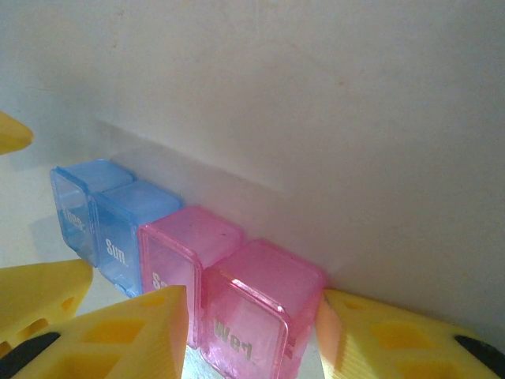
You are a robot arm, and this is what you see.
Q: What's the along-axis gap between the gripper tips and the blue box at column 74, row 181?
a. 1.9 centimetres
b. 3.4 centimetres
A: b. 3.4 centimetres
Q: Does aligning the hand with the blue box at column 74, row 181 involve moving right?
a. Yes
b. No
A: b. No
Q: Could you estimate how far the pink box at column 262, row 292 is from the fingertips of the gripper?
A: 2.2 centimetres
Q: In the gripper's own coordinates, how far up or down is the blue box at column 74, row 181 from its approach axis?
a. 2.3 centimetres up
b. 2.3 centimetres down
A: a. 2.3 centimetres up
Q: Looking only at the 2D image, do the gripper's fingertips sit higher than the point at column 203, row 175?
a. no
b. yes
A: a. no
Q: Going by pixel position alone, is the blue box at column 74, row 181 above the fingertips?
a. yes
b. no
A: a. yes
